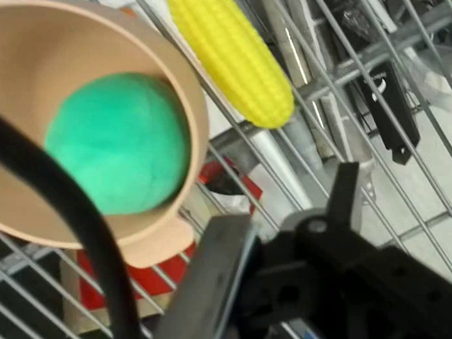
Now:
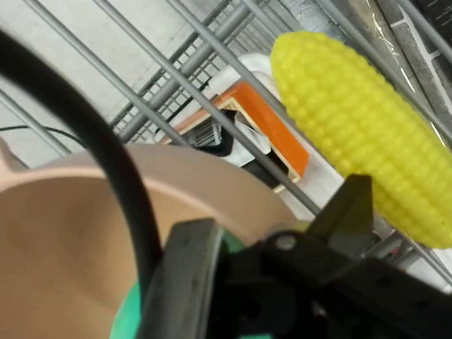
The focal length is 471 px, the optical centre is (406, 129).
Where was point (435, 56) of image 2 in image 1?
[318, 23]
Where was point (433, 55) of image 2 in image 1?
[316, 22]
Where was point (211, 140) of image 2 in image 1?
hidden
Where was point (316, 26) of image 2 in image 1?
out of view
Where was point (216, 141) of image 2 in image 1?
hidden
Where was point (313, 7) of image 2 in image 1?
out of view
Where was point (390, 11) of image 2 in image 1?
out of view
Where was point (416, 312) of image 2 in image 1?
on the gripper
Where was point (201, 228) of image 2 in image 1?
on the gripper
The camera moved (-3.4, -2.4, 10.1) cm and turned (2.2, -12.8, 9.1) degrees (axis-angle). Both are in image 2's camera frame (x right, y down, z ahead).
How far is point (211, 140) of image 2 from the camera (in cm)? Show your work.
Same point in image 1: hidden, so can't triangulate
Depth by eye ≈ 56.4 cm
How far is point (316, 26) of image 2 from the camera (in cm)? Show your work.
Same point in image 1: out of view, so can't triangulate
Depth by eye ≈ 70.3 cm
